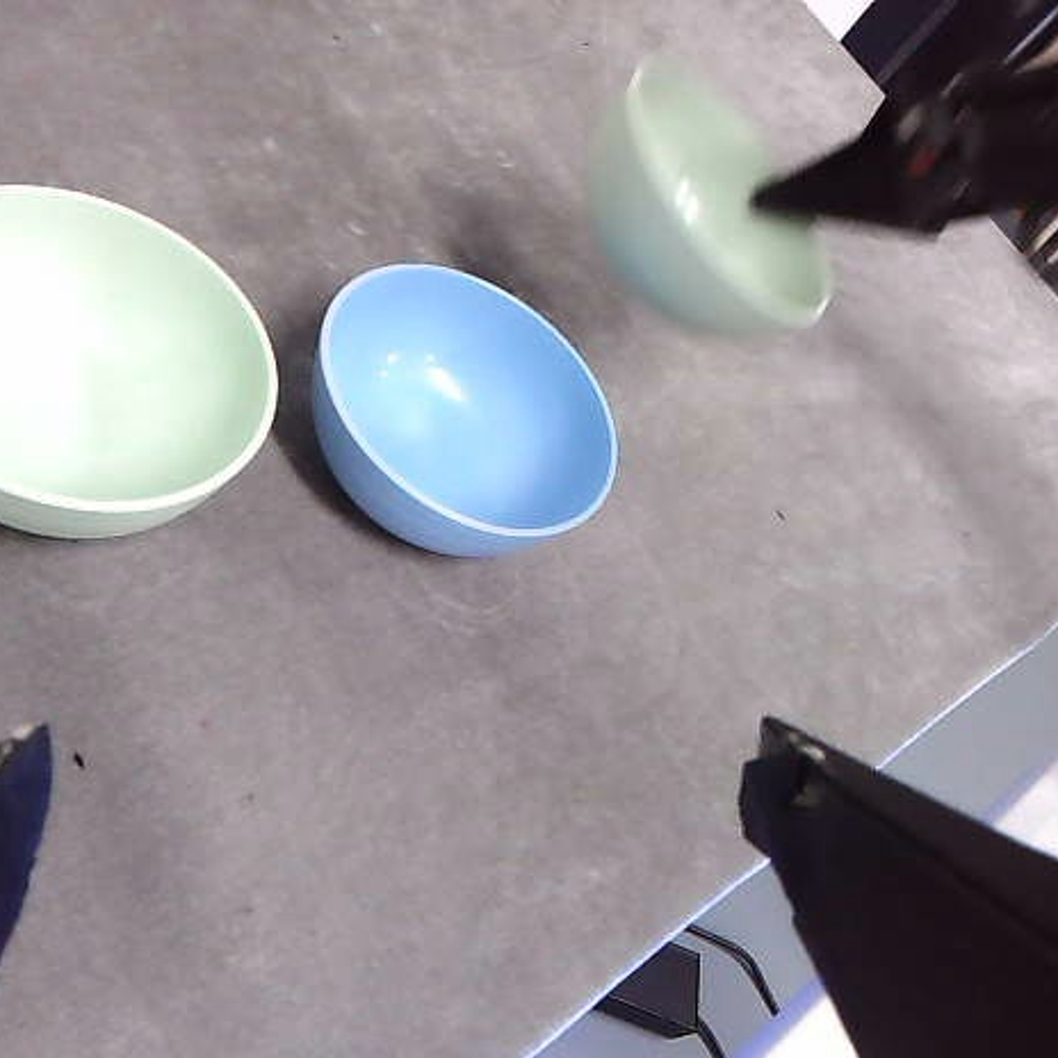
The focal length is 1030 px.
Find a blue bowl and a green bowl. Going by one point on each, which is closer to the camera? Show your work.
Blue bowl: at (466, 427), depth ≈ 47.4 cm
Green bowl: at (689, 222), depth ≈ 40.5 cm
Depths: 40.5 < 47.4
Closer to the camera: green bowl
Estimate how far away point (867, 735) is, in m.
0.51
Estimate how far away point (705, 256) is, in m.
0.41
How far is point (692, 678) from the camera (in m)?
0.47
